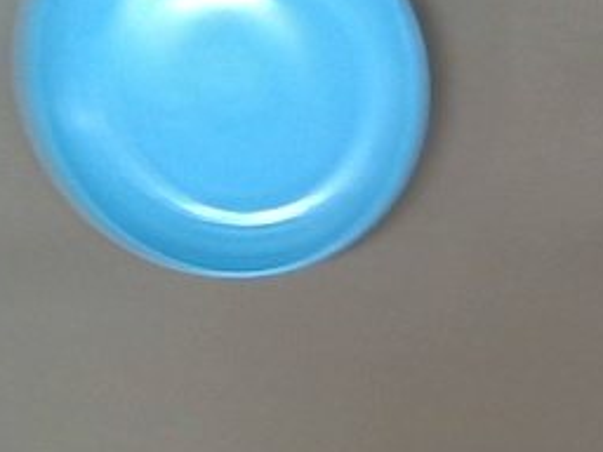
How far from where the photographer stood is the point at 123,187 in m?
0.51

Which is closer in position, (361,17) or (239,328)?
(361,17)

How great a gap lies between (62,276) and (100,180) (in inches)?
2.76

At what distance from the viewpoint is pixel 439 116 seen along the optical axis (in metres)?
0.48

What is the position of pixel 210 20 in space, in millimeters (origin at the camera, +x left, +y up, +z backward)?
(44, 104, -483)

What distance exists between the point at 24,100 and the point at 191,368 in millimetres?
171

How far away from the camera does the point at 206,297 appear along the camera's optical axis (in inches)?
20.91

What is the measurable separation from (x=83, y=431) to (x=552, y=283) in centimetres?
29.1

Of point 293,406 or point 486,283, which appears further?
point 293,406

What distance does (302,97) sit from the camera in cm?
48.3

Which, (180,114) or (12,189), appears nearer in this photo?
(180,114)

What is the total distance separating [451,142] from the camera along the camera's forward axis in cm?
48.0

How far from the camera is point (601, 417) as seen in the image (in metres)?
0.51

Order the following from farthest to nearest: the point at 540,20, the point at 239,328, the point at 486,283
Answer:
1. the point at 239,328
2. the point at 486,283
3. the point at 540,20

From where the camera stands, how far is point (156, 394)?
554mm

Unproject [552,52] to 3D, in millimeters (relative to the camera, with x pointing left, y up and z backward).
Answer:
(-128, 89, -458)

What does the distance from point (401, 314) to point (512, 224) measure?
0.08 m

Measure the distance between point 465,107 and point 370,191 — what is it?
0.07m

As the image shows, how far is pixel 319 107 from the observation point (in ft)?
1.58

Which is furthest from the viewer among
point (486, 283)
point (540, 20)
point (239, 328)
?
point (239, 328)

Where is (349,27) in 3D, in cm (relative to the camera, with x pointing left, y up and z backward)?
(-2.5, 10.0, -46.8)

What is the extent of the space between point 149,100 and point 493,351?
23.0 centimetres

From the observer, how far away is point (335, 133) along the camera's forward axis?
484mm
